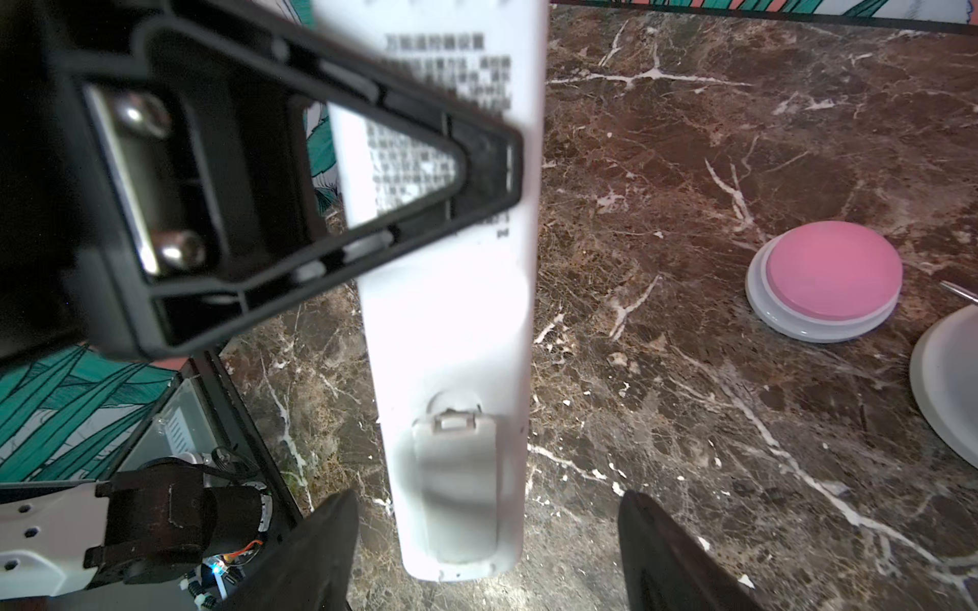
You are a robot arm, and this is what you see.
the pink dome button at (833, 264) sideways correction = right 24.8 centimetres
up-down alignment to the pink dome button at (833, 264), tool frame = up 1.1 centimetres
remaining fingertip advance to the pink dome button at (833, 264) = 16.7 centimetres
